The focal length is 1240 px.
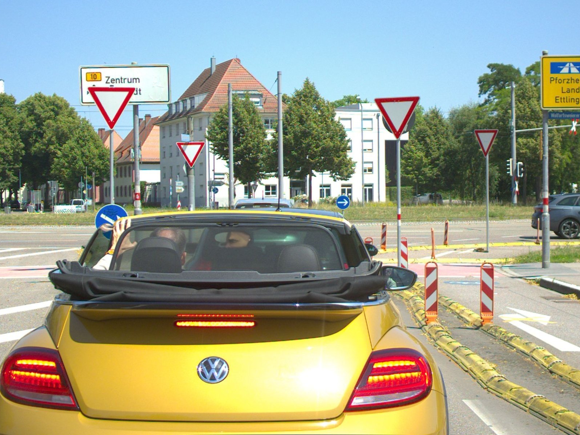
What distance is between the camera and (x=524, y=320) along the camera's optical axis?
51.2 ft

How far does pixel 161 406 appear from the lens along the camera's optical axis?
4343 mm

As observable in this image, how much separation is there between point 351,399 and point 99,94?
21.5 metres

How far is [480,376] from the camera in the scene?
34.9 ft

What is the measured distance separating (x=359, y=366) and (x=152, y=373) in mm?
749

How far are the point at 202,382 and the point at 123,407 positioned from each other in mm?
300

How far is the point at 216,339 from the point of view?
4584 millimetres

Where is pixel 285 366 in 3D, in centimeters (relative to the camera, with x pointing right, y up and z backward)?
(-2, -53, -444)

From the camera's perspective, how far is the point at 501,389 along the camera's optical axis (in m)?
9.73

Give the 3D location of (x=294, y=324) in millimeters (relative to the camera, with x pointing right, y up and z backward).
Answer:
(15, -379, -4440)

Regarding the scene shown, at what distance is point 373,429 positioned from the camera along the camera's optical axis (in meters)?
4.38

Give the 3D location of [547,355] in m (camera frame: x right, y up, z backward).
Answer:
(2.42, -1.29, -11.70)

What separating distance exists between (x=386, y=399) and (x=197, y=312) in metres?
0.78

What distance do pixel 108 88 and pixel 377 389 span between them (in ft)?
56.9

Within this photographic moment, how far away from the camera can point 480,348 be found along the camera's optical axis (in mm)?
12813

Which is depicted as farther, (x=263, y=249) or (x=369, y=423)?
(x=263, y=249)

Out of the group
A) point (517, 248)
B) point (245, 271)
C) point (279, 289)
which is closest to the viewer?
point (279, 289)

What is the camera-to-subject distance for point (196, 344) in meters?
4.54

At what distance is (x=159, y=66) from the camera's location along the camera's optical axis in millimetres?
25471

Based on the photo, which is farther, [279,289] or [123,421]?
[279,289]

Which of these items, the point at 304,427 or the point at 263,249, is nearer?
the point at 304,427

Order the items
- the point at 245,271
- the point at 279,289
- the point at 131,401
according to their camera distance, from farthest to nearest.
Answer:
the point at 245,271 > the point at 279,289 > the point at 131,401

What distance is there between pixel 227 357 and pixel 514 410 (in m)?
5.00
